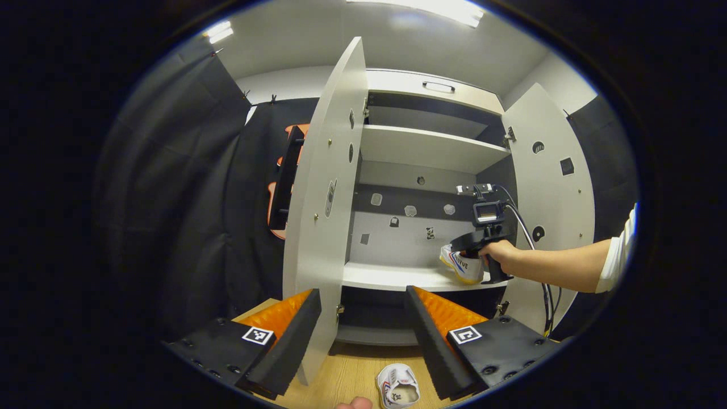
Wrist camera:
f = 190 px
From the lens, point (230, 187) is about 0.835 meters away.
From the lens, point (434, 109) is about 0.536 meters away.
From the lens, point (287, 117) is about 1.030 meters away.
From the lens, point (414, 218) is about 0.677 meters away.
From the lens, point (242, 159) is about 0.899 meters away.
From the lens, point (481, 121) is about 0.514 meters away.
